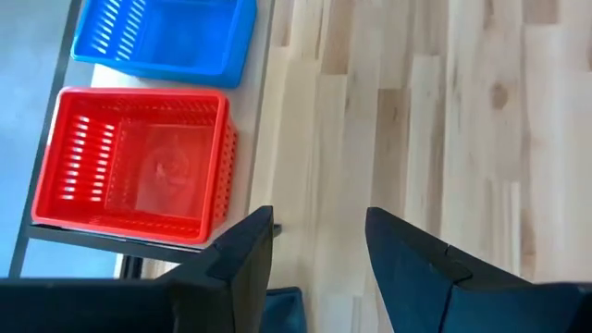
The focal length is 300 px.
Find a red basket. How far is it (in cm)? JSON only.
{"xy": [136, 176], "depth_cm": 29.5}
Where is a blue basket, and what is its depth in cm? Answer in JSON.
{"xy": [165, 40], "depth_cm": 32.1}
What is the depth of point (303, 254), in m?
0.401
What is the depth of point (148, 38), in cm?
32.2
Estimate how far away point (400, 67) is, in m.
0.420
